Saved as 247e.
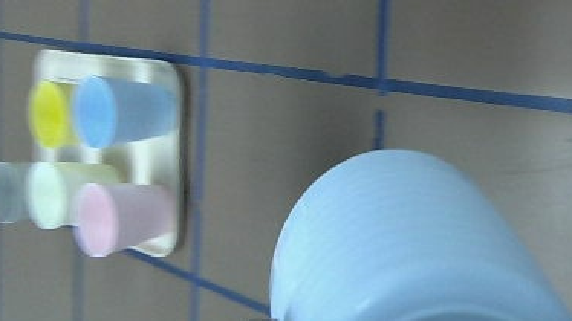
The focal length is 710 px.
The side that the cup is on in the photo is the left.
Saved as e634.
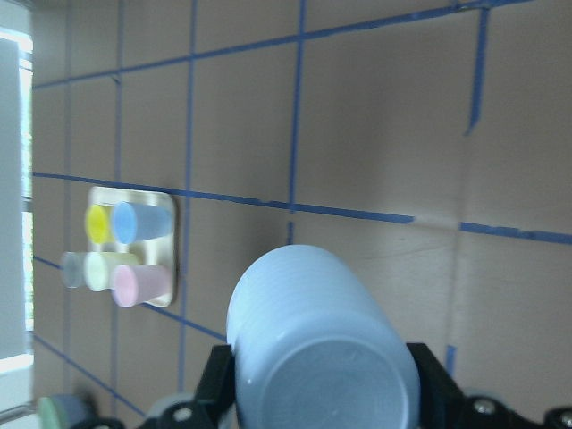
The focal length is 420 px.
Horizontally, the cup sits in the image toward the left.
